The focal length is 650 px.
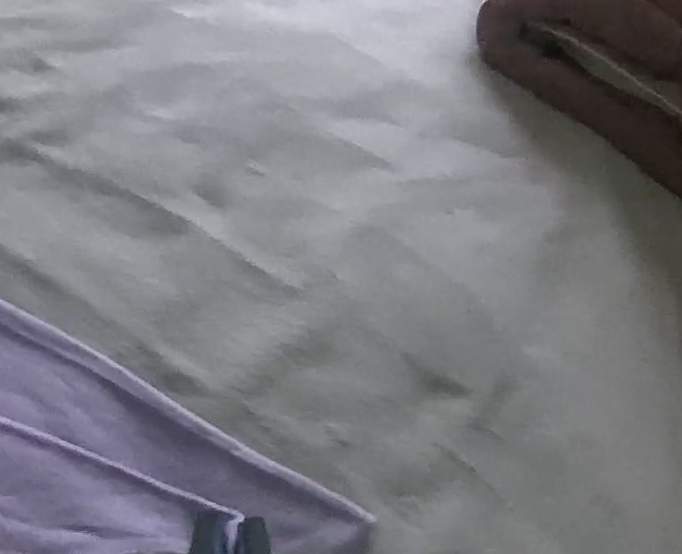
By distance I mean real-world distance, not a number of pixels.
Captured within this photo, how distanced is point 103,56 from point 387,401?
22.7cm

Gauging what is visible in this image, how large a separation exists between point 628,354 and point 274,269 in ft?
0.633

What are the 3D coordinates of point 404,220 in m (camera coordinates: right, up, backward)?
(0.030, 0.027, -0.307)

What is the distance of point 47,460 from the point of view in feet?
0.505

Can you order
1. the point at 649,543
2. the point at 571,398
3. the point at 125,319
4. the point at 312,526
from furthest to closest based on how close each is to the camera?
the point at 571,398 → the point at 649,543 → the point at 125,319 → the point at 312,526

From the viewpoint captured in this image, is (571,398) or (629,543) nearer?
(629,543)

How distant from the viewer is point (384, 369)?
23.2 centimetres

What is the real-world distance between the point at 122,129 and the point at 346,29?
10.10 inches

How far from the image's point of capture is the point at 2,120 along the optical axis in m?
0.245

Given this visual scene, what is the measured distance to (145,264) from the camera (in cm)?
21.9

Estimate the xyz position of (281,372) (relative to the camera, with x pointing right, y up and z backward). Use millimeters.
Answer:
(-19, -31, -210)

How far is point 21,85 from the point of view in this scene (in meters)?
0.268

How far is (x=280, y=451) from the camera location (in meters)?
0.188

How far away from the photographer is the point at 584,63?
1.834 feet

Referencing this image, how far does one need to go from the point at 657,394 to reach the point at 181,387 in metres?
0.241

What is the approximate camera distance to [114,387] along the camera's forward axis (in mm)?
179

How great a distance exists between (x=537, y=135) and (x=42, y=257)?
39.1 cm

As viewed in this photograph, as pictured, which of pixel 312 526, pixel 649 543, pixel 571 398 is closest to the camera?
pixel 312 526

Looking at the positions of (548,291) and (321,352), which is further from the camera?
(548,291)

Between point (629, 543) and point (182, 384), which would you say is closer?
point (182, 384)

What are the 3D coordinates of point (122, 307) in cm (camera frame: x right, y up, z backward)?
(-7.0, -0.9, -20.1)

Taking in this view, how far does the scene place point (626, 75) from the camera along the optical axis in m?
0.544

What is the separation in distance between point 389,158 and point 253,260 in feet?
0.431
